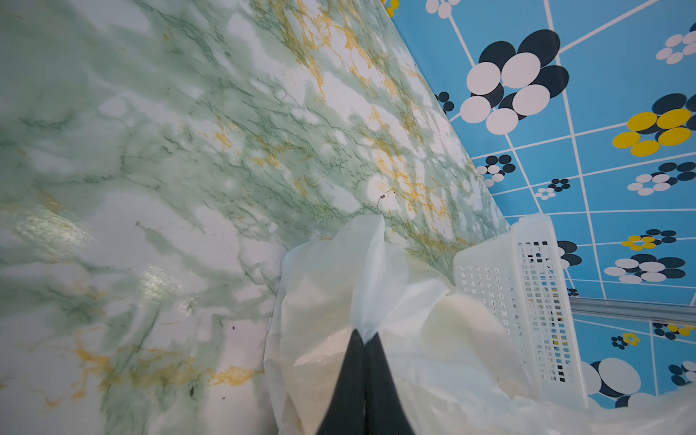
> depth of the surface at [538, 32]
Looks like 14.4 in.
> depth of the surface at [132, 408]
Looks like 5.3 in.
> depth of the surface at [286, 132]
Looks like 9.0 in.
